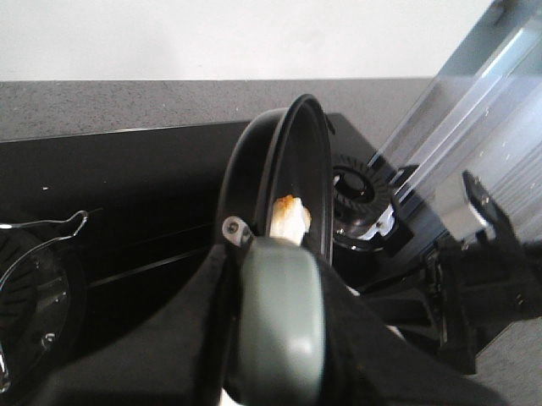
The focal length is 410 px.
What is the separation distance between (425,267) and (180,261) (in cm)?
22.5

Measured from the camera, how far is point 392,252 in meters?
0.532

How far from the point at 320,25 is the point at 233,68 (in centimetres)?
16.7

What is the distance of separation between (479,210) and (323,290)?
0.234m

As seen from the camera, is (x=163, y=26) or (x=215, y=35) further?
(x=215, y=35)

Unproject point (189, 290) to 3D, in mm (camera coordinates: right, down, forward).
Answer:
(-19, 24, 94)

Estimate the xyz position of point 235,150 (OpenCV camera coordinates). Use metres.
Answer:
(-0.015, -0.014, 0.171)

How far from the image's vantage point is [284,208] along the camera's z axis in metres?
0.206

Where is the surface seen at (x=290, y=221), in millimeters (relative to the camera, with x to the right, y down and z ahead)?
(9, 18, 202)

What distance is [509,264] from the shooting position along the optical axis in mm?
294

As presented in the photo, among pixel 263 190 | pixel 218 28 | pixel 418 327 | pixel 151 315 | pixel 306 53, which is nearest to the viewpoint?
pixel 263 190

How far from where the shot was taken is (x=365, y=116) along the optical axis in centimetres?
79.3

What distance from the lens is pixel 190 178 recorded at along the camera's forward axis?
0.500 meters

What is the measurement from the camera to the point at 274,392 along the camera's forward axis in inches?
3.09

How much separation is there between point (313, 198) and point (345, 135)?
0.471 m

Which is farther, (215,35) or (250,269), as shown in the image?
(215,35)

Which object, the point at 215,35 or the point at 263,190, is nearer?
the point at 263,190

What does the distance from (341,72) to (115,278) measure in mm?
626

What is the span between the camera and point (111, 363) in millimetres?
63

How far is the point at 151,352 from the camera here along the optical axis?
0.067 metres

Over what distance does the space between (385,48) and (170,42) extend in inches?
19.08

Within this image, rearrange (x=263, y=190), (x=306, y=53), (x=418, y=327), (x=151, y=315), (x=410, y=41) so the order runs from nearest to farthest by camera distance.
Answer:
(x=263, y=190), (x=418, y=327), (x=151, y=315), (x=306, y=53), (x=410, y=41)

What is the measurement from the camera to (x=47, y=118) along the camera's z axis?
479mm
